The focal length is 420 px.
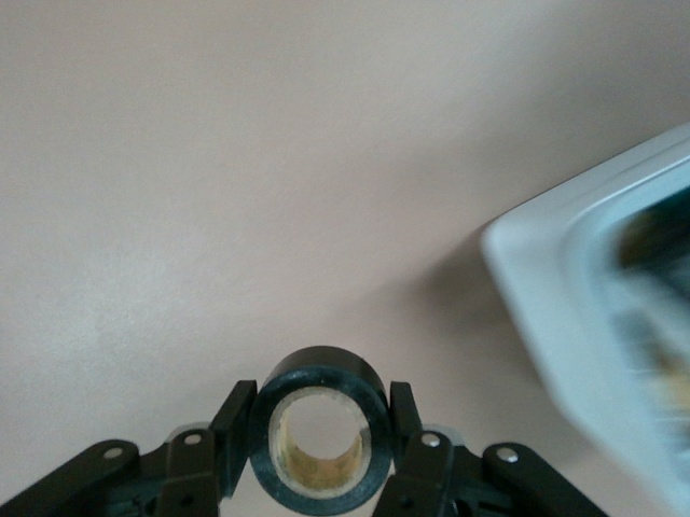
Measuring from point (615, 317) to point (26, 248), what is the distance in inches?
12.60

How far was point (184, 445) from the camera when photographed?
113 mm

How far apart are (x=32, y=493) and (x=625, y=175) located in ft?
0.73

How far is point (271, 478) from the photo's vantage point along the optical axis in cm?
14.0

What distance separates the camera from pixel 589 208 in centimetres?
14.9

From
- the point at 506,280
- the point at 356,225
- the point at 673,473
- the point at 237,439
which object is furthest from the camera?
the point at 356,225

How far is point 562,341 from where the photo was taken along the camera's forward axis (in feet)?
0.64

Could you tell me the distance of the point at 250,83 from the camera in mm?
251

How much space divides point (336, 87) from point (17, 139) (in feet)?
0.65

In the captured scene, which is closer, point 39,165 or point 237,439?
point 237,439

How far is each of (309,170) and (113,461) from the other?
19.0 cm

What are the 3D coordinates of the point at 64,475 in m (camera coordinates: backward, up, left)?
(-0.098, -0.050, 0.067)

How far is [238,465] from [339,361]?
0.152ft

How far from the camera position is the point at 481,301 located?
26.5cm

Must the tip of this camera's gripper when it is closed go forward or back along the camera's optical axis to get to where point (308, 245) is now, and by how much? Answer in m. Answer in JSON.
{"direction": "forward", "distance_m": 0.097}

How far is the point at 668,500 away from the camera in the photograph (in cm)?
16.4

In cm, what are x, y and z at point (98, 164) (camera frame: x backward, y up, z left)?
(-25.6, 6.1, 15.4)

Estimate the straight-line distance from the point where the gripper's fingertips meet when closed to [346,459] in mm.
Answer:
18

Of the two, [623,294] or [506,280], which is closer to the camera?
[623,294]

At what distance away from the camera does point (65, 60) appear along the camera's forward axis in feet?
0.82

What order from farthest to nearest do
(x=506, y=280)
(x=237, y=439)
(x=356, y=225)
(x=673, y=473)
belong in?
(x=356, y=225), (x=506, y=280), (x=673, y=473), (x=237, y=439)

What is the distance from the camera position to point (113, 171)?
0.26 metres

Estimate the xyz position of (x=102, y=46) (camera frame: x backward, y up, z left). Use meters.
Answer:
(-0.248, 0.130, 0.147)

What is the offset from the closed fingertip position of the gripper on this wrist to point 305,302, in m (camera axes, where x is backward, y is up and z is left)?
(-0.101, 0.038, 0.017)

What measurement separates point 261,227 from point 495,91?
0.543 feet

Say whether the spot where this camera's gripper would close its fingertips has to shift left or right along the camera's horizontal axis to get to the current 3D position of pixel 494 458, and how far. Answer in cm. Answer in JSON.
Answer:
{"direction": "right", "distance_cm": 4.7}

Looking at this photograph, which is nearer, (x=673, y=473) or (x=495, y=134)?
(x=673, y=473)
